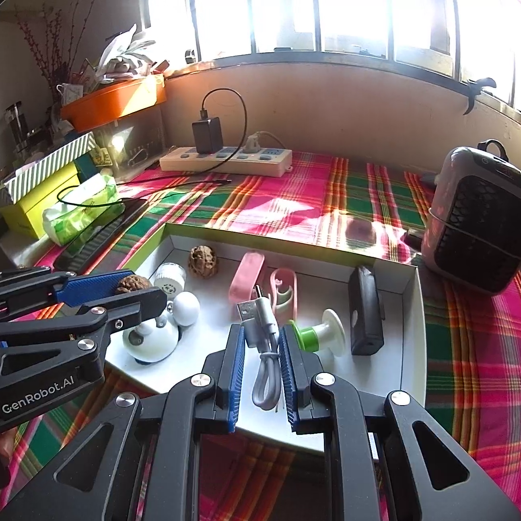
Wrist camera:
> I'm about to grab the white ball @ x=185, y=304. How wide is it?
My estimate is 2.1 centimeters.
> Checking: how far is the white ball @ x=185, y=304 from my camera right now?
Close to 17.9 centimeters.
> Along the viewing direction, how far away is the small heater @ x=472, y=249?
15.9 centimeters from the camera.
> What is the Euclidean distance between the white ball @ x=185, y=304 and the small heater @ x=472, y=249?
That's roughly 24.9 centimeters.
